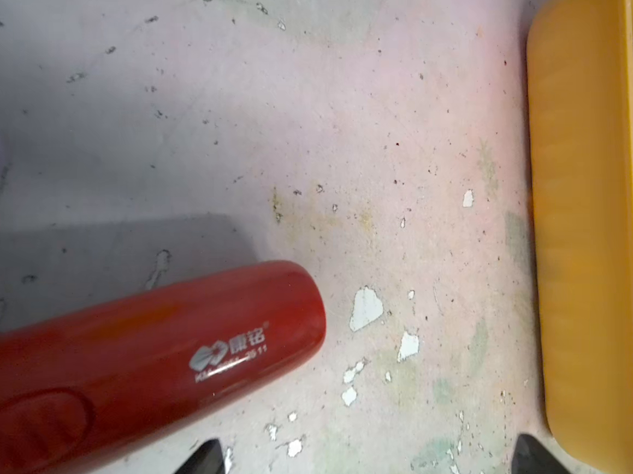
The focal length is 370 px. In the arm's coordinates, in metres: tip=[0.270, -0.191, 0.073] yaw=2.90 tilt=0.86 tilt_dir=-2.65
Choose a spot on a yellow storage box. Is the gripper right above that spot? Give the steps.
Yellow storage box: pixel (629, 377)
Where the gripper would land: (264, 381)
Gap right in the image ≈ 0.199 m
Gap up in the image ≈ -0.023 m
Image right, in the arm's axes = (cos(yaw), sin(yaw)) = (cos(2.90), sin(2.90)) = (-0.971, 0.239)
Image up, in the arm's axes = (-sin(yaw), cos(yaw)) = (-0.239, -0.971)
Move = gap right * image right + gap up * image up = 0.199 * (-0.971, 0.239) + (-0.023) * (-0.239, -0.971) = (-0.188, 0.070) m
Goal = tip + move = (0.270, -0.191) + (-0.188, 0.070) = (0.082, -0.121) m
Length of the move = sqrt((-0.188)^2 + 0.070^2) = 0.201 m
Lined up (within 0.02 m)? 0.201 >= 0.02, so no
